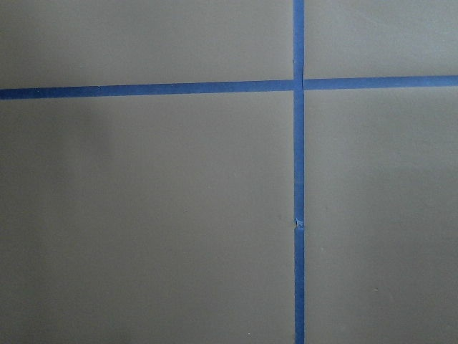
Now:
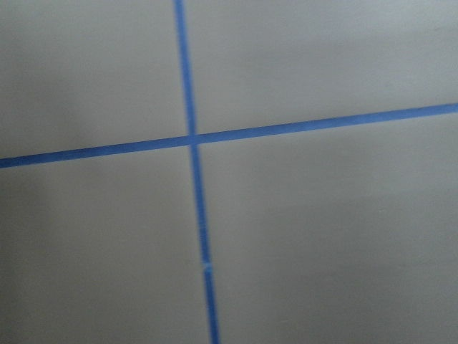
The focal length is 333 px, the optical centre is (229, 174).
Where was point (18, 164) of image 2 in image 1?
[104, 98]
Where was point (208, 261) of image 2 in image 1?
[301, 218]
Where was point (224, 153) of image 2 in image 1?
[330, 102]
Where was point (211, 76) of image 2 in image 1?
[325, 15]
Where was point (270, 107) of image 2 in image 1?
[387, 55]
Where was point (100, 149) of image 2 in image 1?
[195, 88]
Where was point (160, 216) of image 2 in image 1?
[254, 166]
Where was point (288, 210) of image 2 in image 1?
[393, 170]
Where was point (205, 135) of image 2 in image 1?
[311, 80]
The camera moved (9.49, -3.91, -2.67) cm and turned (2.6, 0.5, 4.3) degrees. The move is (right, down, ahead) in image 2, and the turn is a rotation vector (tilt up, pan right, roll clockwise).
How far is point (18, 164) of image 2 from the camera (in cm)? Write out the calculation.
Match in image 1: (104, 98)
Lens distortion: small
Corrected for the turn = (104, 98) rotated by (-2.6, -0.5, -4.3) degrees = (97, 123)
Parallax in x = 97 - 18 = 79 px
Pixels from centre = 97 - 229 = -132 px
Depth = (focal length · move right - pixels from centre · move ahead) / parallax = (333 · 9.49 - (-132) · (-2.67)) / 79 = (3160.17 - 352.44) / 79 = 2807.73 / 79 = 35.5 cm
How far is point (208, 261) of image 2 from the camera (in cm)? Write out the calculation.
Match in image 1: (301, 218)
Lens distortion: small
Corrected for the turn = (301, 218) rotated by (-2.6, -0.5, -4.3) degrees = (302, 228)
Parallax in x = 302 - 208 = 94 px
Pixels from centre = 302 - 229 = 73 px
Depth = (focal length · move right - pixels from centre · move ahead) / parallax = (333 · 9.49 - 73 · (-2.67)) / 94 = (3160.17 - (-194.91)) / 94 = 3355.08 / 94 = 35.7 cm
